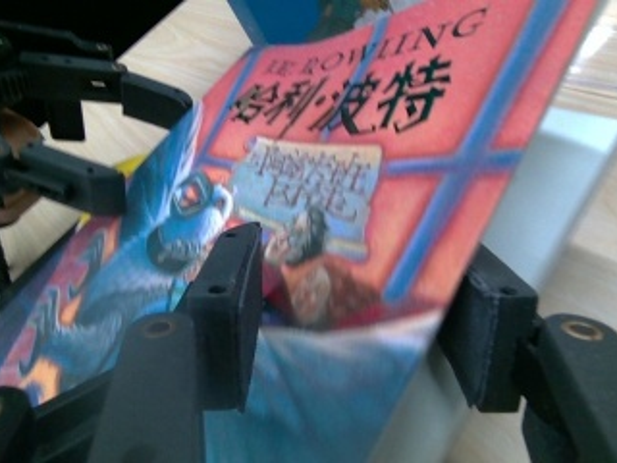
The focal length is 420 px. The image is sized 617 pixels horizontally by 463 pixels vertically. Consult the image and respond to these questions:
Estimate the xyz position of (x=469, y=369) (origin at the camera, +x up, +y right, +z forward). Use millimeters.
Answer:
(-26, 31, 80)

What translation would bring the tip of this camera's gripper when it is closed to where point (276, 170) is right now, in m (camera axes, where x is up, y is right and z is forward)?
(0.029, -0.019, 0.026)

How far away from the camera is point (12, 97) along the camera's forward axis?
0.666 feet

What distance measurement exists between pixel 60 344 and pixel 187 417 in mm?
116

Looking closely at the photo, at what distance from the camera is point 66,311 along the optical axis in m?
0.155

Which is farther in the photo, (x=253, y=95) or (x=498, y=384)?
(x=253, y=95)

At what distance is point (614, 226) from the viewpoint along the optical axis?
163 millimetres

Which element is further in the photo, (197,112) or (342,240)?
(197,112)

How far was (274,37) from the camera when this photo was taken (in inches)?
10.18

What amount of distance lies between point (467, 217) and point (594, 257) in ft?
0.372

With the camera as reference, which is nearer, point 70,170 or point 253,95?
point 70,170

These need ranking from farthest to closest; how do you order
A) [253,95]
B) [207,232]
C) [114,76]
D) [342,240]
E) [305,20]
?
[305,20] → [114,76] → [253,95] → [207,232] → [342,240]

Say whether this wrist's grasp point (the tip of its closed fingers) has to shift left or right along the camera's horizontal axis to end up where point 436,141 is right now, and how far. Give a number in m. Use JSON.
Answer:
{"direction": "right", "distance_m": 0.020}

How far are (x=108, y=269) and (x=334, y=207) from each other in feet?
0.337

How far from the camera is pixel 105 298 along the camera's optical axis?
0.147 meters

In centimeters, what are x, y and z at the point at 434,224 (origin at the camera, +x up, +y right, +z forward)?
(0.1, 2.5, 8.4)

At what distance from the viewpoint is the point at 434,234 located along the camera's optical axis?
3.28 inches

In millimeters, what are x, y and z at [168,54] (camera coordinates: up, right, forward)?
(182, -144, 428)

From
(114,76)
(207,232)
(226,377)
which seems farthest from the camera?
(114,76)

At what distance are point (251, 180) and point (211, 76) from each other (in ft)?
0.840

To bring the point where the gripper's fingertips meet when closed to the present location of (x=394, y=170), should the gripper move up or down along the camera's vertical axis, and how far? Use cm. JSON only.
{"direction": "up", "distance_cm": 2.2}

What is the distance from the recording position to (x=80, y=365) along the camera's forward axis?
126 millimetres

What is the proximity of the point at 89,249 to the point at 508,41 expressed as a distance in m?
0.169

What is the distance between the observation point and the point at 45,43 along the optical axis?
8.40 inches

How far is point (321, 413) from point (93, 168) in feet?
0.431

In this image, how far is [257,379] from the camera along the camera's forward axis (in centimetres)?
8.9

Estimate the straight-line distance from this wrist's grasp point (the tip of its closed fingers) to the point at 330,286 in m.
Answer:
0.021
